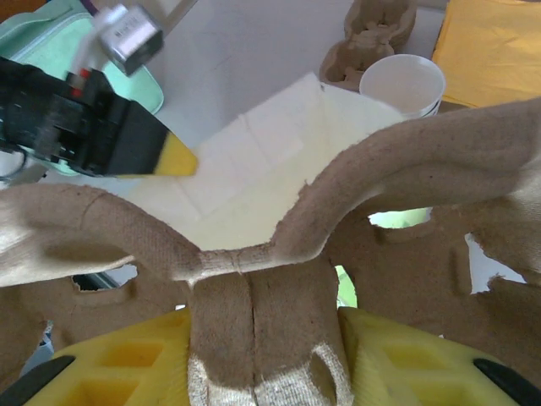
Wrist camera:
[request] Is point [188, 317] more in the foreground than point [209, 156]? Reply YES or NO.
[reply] YES
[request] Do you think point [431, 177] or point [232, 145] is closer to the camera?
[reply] Point [431, 177]
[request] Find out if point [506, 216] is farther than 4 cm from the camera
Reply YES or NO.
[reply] YES
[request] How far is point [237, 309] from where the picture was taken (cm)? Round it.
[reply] 7 cm
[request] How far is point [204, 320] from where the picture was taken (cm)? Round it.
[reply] 7 cm
